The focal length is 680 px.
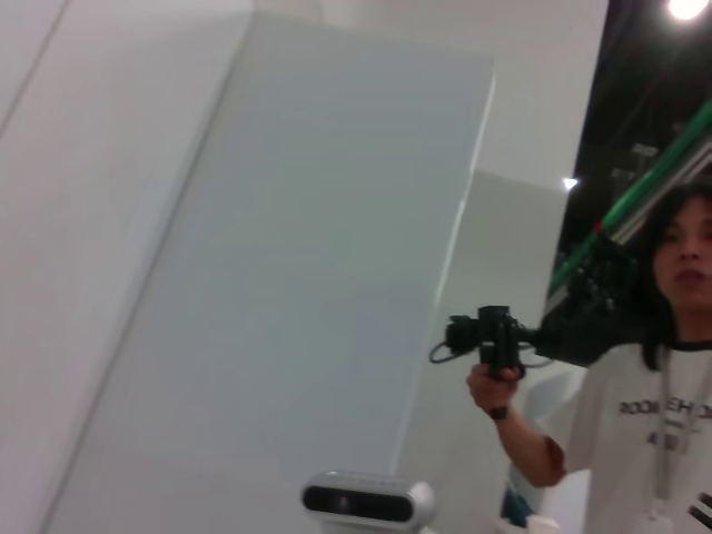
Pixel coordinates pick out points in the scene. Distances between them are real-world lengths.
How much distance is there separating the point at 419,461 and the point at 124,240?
1.235 meters

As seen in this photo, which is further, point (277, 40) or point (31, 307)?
point (277, 40)

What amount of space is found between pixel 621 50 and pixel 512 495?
332.6cm

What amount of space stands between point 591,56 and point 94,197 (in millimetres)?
1963

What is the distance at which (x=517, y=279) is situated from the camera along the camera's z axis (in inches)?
78.94

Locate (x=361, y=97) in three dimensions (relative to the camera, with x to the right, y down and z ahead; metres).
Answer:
(0.018, -0.260, 1.020)

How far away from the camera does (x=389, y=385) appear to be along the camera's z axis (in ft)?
2.933

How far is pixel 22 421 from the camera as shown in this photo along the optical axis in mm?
730

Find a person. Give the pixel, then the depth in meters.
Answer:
(656,378), 1.117 meters

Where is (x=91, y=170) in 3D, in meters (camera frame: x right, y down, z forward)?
(-0.275, -0.107, 0.730)

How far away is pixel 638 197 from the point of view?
175.55 inches

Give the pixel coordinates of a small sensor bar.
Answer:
[367, 500]

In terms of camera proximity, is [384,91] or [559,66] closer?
[384,91]

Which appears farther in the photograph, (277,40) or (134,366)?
(277,40)

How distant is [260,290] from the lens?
36.68 inches

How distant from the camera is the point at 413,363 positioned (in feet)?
2.960

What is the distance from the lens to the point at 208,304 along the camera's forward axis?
3.040 feet

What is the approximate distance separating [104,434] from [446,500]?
1173 millimetres

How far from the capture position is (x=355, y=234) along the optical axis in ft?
3.136
